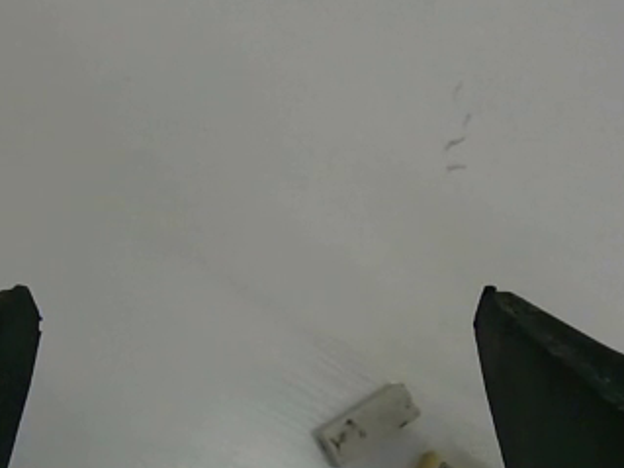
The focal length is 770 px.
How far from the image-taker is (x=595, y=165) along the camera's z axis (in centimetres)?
52.0

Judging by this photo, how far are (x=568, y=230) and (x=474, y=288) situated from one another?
84 mm

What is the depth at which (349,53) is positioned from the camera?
0.487 metres

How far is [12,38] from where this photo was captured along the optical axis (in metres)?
0.419

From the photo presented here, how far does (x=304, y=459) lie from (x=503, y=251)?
0.587 ft

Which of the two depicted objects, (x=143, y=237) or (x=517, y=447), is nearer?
(x=517, y=447)

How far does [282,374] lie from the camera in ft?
1.335

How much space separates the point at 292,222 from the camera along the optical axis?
0.437 metres

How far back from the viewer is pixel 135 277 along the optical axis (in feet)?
1.307

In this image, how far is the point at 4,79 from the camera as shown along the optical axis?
0.410 metres

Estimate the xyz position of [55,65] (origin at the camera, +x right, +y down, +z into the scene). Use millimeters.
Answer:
(-144, -94, 422)

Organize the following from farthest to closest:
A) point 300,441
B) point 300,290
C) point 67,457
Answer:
point 300,290 → point 300,441 → point 67,457

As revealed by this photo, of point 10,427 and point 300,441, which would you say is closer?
point 10,427

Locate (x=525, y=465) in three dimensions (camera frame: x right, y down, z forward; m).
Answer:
(0.034, 0.037, 0.125)

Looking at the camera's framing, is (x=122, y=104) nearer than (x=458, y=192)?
Yes

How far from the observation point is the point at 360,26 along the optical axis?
1.629ft

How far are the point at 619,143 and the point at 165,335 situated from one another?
1.115 ft

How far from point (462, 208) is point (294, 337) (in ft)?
0.455

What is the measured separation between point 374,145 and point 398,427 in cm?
16.8

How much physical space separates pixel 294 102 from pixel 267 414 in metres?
0.184

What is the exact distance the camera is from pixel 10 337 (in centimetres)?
13.5

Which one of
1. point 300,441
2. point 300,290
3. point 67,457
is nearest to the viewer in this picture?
point 67,457

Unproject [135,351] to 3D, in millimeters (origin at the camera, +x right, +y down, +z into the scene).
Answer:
(-89, 59, 386)
